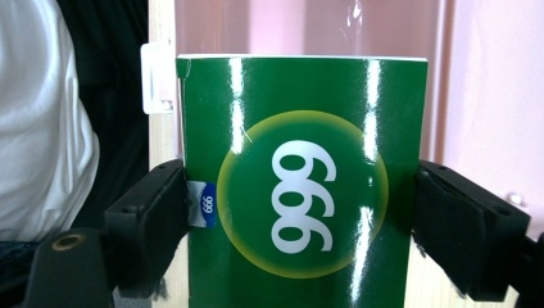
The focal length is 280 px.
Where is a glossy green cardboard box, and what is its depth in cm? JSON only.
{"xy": [303, 123], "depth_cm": 8.1}
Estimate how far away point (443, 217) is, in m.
0.075
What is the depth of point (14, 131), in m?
0.264
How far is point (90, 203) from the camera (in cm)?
35.5
